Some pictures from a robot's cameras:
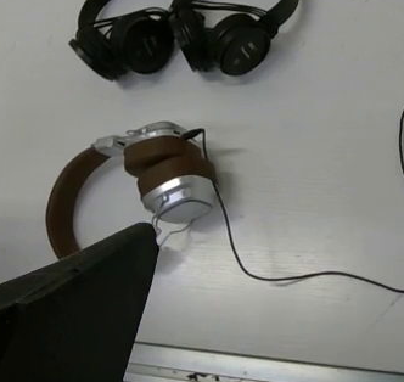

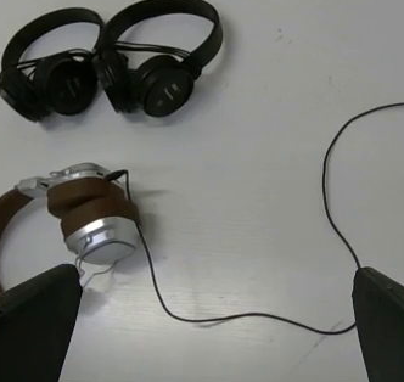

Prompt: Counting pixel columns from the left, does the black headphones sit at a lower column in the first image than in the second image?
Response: no

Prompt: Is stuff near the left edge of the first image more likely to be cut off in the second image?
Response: yes

